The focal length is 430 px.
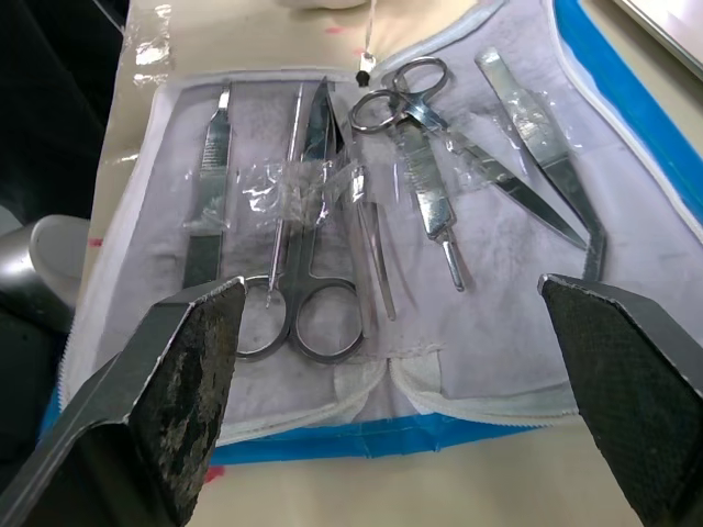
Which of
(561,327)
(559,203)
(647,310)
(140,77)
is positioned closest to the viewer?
(647,310)

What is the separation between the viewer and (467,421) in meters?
0.104

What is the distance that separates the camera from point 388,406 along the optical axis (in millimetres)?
107

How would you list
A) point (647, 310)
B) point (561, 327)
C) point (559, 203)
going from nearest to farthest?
1. point (647, 310)
2. point (561, 327)
3. point (559, 203)

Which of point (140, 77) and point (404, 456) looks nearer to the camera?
point (404, 456)

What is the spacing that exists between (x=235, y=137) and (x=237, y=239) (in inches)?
1.94

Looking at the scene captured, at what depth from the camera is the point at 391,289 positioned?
0.122 m

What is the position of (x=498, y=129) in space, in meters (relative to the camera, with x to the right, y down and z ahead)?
(0.051, -0.045, 0.148)

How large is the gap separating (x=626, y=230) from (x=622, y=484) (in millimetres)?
70

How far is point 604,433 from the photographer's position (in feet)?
0.249

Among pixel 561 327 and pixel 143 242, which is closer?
pixel 561 327

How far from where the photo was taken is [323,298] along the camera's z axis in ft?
0.413

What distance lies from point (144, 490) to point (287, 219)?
93 mm

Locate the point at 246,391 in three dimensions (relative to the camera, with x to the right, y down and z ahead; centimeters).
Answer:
(-2.7, 3.4, 11.2)

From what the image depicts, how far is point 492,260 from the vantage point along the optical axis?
12.0cm

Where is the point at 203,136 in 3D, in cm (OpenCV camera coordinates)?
(-5.8, -4.8, 17.0)

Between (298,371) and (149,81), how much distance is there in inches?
6.97

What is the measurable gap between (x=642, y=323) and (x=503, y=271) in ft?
0.166

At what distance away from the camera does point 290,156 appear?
156mm

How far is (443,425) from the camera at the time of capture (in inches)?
4.11

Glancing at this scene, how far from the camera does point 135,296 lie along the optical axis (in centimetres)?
13.1

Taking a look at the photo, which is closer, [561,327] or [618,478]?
[618,478]

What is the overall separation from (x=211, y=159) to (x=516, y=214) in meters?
0.109
